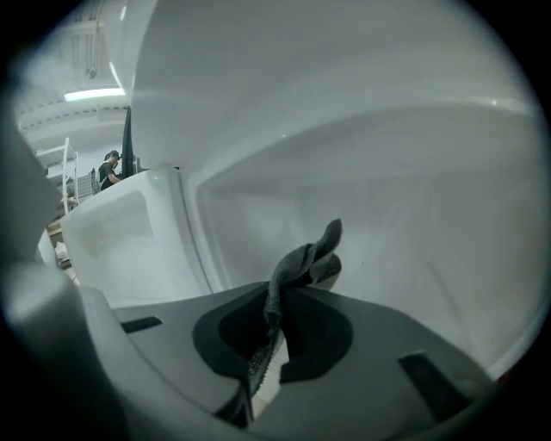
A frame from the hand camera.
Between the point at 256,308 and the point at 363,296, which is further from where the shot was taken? the point at 363,296
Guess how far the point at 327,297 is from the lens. about 7.4 cm
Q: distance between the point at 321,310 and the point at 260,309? about 4.4 cm
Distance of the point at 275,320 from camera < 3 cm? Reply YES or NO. NO
